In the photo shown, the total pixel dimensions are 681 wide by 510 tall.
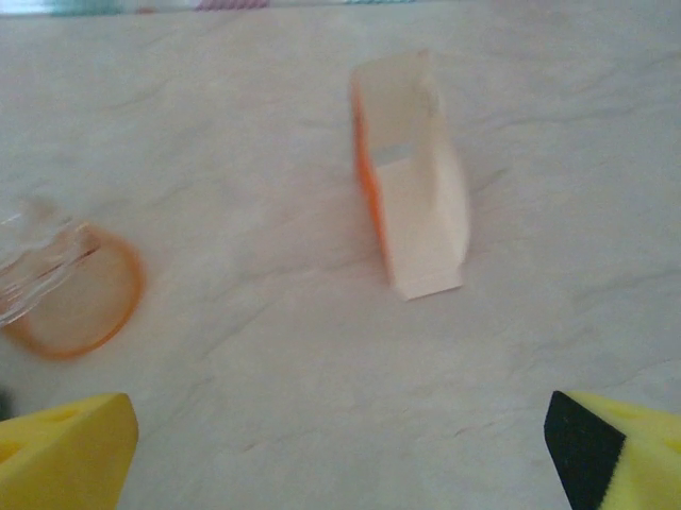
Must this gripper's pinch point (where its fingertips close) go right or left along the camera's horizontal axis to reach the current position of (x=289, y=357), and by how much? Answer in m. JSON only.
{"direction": "left", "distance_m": 0.034}

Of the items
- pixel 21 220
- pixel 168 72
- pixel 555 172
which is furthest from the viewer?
pixel 168 72

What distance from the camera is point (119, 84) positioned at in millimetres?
435

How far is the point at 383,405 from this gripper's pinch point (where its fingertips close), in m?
0.203

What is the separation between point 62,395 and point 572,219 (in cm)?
41.3

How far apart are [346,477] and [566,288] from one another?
8.31 inches

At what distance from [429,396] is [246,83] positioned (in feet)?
1.136

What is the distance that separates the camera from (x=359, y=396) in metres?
0.285

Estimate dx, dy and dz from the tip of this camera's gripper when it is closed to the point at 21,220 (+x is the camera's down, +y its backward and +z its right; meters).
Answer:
(-0.053, -0.113, -0.157)

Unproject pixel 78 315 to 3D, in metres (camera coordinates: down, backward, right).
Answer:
(0.045, -0.319, -0.198)

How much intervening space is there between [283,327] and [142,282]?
12.0 cm

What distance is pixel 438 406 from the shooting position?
281 mm

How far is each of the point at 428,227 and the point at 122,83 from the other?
1.154 feet

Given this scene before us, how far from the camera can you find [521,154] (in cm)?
37.4

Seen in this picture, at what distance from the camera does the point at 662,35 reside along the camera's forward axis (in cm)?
43.9

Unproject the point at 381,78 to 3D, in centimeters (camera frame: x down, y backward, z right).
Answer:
(-11.4, -26.7, 2.9)

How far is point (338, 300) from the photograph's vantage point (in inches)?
12.51

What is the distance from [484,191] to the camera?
35.7 centimetres

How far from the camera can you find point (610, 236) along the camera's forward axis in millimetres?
334

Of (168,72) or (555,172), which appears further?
(168,72)

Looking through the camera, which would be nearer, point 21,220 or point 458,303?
point 21,220

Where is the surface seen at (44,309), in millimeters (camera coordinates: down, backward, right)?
(41, -321, -226)

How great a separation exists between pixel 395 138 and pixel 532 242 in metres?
0.154

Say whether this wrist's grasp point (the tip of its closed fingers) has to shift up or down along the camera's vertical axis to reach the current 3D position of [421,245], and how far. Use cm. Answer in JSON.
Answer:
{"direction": "up", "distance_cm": 4.3}

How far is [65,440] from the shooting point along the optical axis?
71mm

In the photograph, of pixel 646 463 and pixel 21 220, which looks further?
pixel 21 220

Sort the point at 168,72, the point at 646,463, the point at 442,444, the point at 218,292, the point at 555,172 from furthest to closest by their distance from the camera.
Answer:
1. the point at 168,72
2. the point at 555,172
3. the point at 218,292
4. the point at 442,444
5. the point at 646,463
